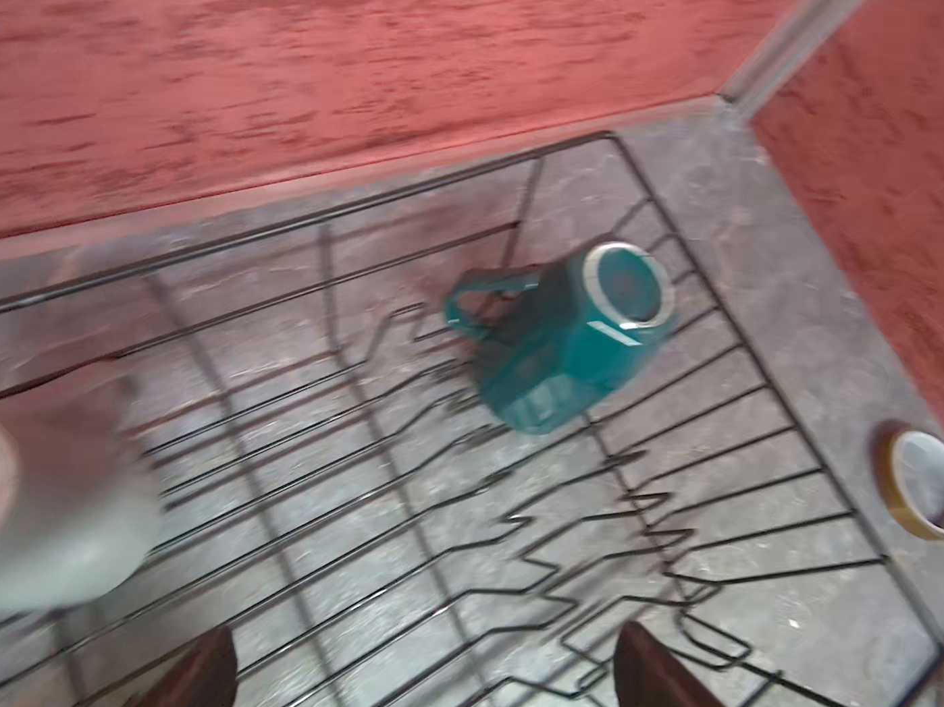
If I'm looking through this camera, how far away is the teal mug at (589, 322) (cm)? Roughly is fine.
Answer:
Looks like 22 centimetres.
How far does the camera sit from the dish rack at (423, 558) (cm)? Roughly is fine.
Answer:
Looks like 30 centimetres.
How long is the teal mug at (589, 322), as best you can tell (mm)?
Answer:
I make the teal mug at (589, 322) about 126 millimetres.
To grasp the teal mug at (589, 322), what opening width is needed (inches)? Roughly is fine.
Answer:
About 3 inches, judging by the image.
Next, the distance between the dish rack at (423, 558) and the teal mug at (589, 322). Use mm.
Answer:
Roughly 176 millimetres.
